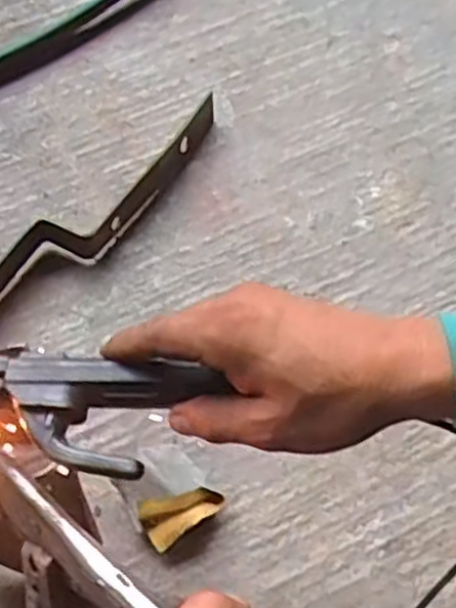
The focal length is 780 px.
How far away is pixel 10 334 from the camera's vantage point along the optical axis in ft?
2.088

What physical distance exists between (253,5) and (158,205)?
0.868 feet

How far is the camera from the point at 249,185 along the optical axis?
0.719 metres

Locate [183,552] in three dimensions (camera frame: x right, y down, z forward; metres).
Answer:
(-0.032, 0.177, 0.556)

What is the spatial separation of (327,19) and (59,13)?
0.278 meters

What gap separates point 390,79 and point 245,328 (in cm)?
49.4

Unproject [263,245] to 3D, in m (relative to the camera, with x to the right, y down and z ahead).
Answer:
(0.030, -0.051, 0.683)

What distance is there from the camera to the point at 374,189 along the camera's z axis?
28.17 inches

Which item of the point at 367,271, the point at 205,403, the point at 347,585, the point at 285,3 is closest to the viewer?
the point at 205,403

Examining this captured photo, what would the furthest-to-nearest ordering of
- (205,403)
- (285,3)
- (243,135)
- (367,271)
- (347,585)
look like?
(285,3), (243,135), (367,271), (347,585), (205,403)

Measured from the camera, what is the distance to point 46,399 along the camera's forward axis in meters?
0.401

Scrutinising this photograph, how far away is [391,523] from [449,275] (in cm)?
21.7

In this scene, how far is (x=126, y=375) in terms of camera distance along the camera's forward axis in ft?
1.335

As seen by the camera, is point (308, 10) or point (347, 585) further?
point (308, 10)

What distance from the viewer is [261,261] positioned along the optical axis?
26.53 inches

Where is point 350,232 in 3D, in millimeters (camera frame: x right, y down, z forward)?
(105, -61, 692)

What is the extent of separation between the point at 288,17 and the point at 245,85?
0.096 metres

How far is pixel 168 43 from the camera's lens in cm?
79.1

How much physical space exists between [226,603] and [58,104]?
1.780 feet

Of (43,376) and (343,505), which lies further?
(343,505)

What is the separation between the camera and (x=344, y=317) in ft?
1.262

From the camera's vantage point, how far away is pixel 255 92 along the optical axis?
2.532 ft

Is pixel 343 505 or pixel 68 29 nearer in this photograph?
pixel 343 505
